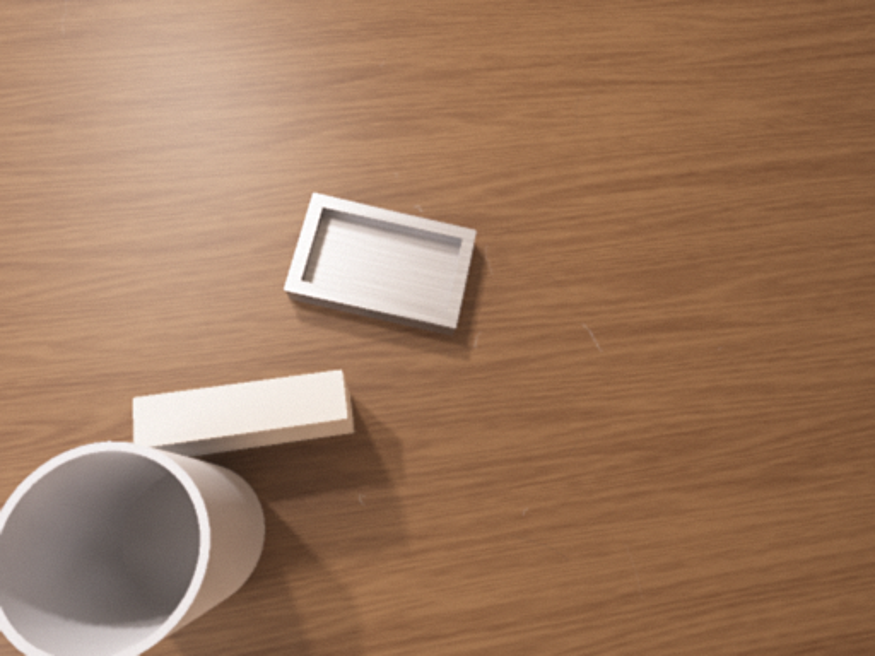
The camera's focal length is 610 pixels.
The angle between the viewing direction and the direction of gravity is 17°.
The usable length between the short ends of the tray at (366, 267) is 3.1 in.
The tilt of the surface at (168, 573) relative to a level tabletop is 0°.
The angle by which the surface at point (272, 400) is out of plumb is 90°.
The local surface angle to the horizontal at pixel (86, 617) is 89°.
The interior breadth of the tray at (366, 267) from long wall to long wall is 1.7 in.
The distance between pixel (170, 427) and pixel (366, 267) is 5.1 in.
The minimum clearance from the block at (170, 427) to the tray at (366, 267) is 1.7 in.
